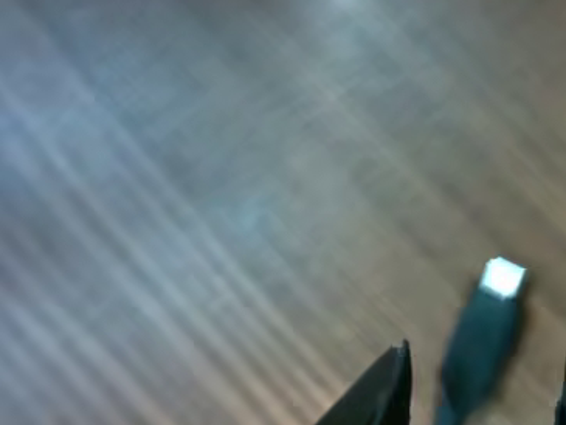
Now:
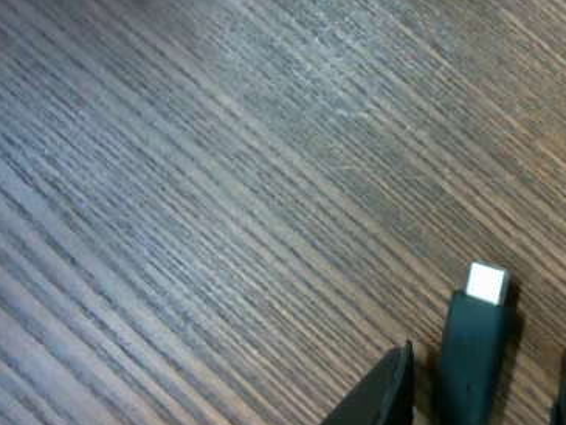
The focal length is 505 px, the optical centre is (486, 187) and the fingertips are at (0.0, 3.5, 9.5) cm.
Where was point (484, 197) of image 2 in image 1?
[561, 203]
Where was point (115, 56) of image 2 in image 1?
[235, 49]
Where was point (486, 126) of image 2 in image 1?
out of view
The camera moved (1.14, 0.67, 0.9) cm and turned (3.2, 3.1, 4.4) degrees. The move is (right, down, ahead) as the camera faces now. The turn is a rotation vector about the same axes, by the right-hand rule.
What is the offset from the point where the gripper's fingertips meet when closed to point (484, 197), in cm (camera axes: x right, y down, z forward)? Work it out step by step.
In image 1: (561, 203)
Lens distortion: small
Corrected for the turn = (561, 203) rotated by (-3.2, -3.1, -4.4) degrees = (536, 226)
Shift in x = 536 - 484 = 52 px
Pixels from centre = 536 - 486 = 50 px
Depth = (focal length * move right - pixels from centre * move ahead) / shift = (505 * 1.14 - 50 * 0.9) / 52 = (575.7 - 45) / 52 = 530.7 / 52 = 10.2 cm
Right of the camera = (x - centre x) * depth / focal length = (484 - 486) * 10.2 / 505 = 0.0 cm
Down from the camera = (y - centre y) * depth / focal length = (197 - 187) * 10.2 / 505 = 0.2 cm
From the fingertips = (right, down, depth) - fingertips = (0.0, 0.2, 10.2) - (0.0, 3.5, 9.5) = (0.0, -3.3, 0.7) cm
Between the fingers? no
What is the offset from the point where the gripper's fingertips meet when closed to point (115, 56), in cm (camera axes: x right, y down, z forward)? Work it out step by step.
In image 1: (235, 49)
Lens distortion: small
Corrected for the turn = (235, 49) rotated by (-3.2, -3.1, -4.4) degrees = (194, 96)
Shift in x = 194 - 115 = 79 px
Pixels from centre = 194 - 486 = -292 px
Depth = (focal length * move right - pixels from centre * move ahead) / shift = (505 * 1.14 - (-292) * 0.9) / 79 = (575.7 - (-262.8)) / 79 = 838.5 / 79 = 10.6 cm
Right of the camera = (x - centre x) * depth / focal length = (115 - 486) * 10.6 / 505 = -7.8 cm
Down from the camera = (y - centre y) * depth / focal length = (56 - 187) * 10.6 / 505 = -2.7 cm
From the fingertips = (right, down, depth) - fingertips = (-7.8, -2.7, 10.6) - (0.0, 3.5, 9.5) = (-7.8, -6.2, 1.1) cm
Between the fingers? no
